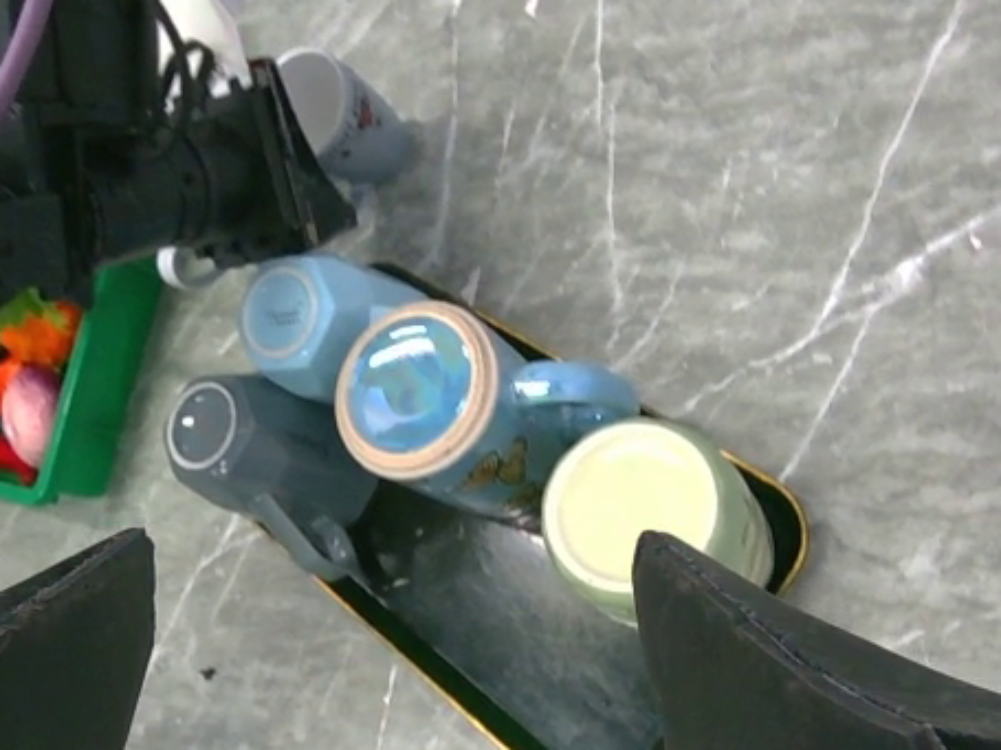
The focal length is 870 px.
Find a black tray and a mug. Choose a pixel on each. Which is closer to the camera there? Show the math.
Black tray: pixel (546, 676), depth ≈ 44.8 cm
Mug: pixel (443, 412), depth ≈ 37.9 cm
Compare the depths: 37.9 < 44.8
Closer: mug
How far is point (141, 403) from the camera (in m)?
0.643
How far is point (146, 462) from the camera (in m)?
0.626
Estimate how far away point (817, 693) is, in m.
0.080
